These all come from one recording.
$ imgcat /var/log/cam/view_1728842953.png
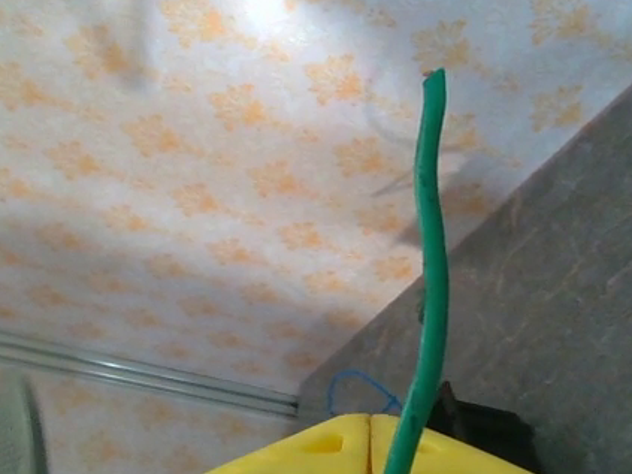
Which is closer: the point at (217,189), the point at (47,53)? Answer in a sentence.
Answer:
Of the point at (217,189) and the point at (47,53), the one in front from the camera's view is the point at (47,53).
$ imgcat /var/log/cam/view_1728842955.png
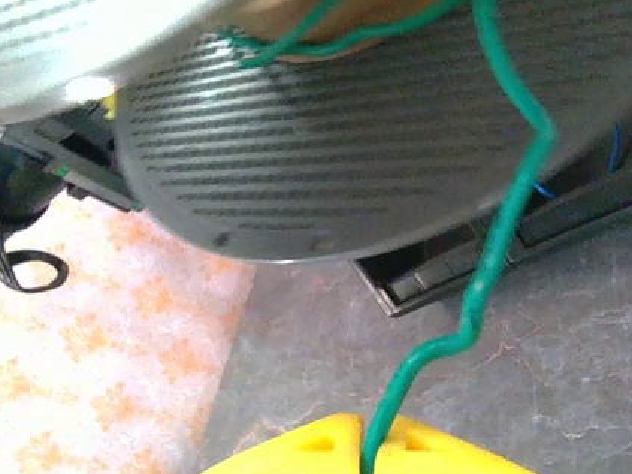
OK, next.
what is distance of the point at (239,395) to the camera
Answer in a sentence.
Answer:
From the viewpoint of this photo, the point at (239,395) is 27.0 inches away.
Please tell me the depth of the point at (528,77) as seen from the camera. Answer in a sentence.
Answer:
Along the camera's viewing axis, the point at (528,77) is 4.8 inches out.
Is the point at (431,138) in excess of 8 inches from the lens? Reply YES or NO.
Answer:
NO
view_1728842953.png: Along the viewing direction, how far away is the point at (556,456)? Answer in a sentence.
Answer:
The point at (556,456) has a depth from the camera of 17.0 inches.
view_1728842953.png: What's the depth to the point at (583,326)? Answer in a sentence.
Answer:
The depth of the point at (583,326) is 17.5 inches.
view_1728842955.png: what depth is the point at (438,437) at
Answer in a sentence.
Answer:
The point at (438,437) lies at roughly 3.2 inches from the camera.
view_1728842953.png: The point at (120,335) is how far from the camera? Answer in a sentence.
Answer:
Judging by eye, the point at (120,335) is 35.1 inches from the camera.
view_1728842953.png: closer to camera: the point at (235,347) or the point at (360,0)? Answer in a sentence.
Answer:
In the comparison between the point at (235,347) and the point at (360,0), the closer to the camera is the point at (360,0).
